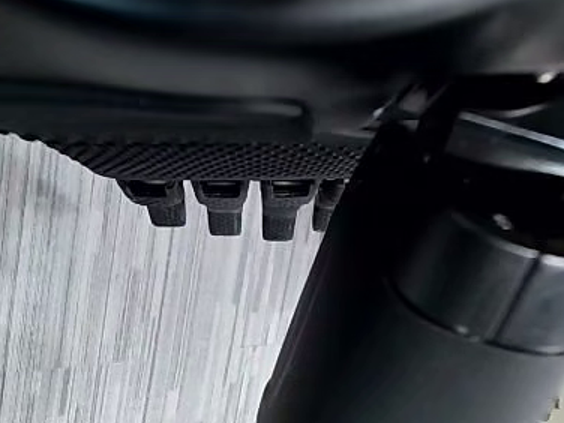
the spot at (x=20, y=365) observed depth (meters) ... 0.690
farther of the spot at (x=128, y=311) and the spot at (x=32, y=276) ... spot at (x=128, y=311)
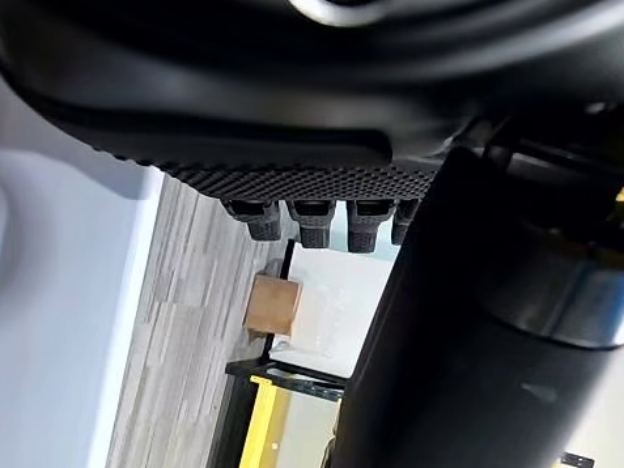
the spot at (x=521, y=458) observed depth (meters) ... 0.054
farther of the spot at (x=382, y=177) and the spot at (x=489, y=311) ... spot at (x=382, y=177)
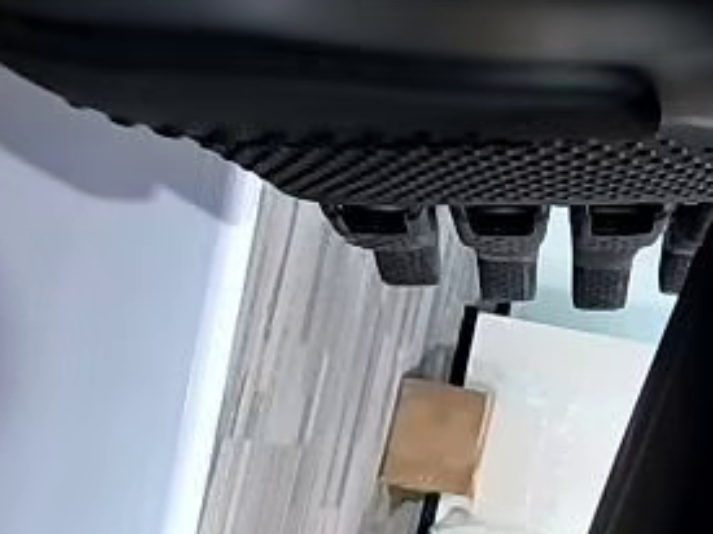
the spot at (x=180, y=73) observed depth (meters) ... 0.064
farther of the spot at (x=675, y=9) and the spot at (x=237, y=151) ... spot at (x=237, y=151)
